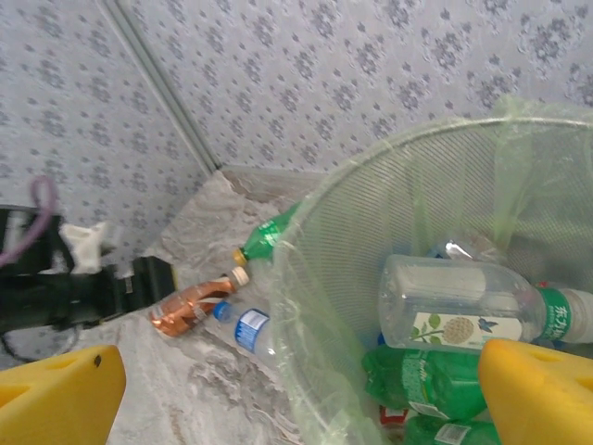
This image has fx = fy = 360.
Operator: Need depth of the spot at pixel (155, 222) from the camera.
Robot: roughly 86.6 cm
Operator: Looking at this photo, what's the depth of the spot at pixel (71, 367)?
Robot: roughly 7.6 cm
Operator: If I'm looking through this camera, how far away is the round translucent green plastic bin seen at (343, 298)?
Robot: roughly 32.4 cm
Operator: The spot at pixel (449, 202) and the spot at pixel (208, 183): which is further from the camera?
Robot: the spot at pixel (208, 183)
Operator: camera to the spot at pixel (504, 146) distance pls
Robot: roughly 27.9 cm
